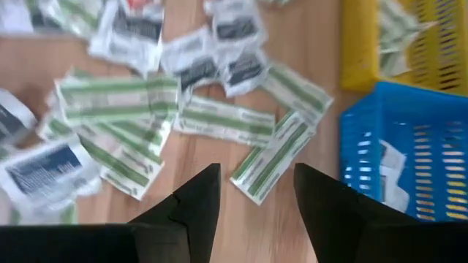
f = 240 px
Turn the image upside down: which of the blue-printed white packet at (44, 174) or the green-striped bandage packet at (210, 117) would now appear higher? The blue-printed white packet.
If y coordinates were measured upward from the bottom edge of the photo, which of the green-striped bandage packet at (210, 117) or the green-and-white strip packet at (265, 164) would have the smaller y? The green-and-white strip packet.
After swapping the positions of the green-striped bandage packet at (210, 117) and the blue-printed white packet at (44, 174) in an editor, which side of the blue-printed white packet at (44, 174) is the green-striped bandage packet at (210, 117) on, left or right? Left.
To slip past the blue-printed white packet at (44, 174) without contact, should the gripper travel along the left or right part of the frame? Right.
